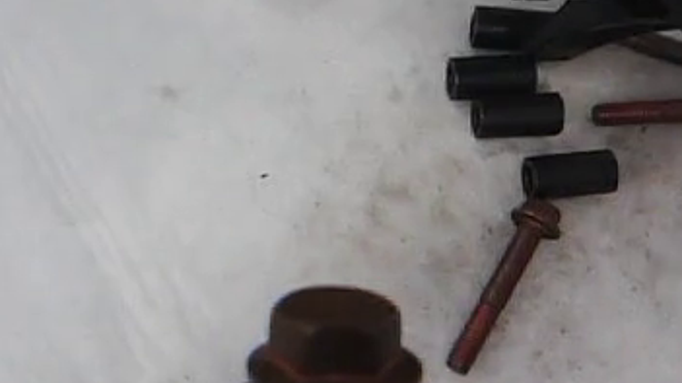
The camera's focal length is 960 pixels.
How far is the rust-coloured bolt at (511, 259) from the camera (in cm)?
36.7
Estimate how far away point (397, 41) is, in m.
0.41
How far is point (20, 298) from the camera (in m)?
0.36
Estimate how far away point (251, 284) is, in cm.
36.7
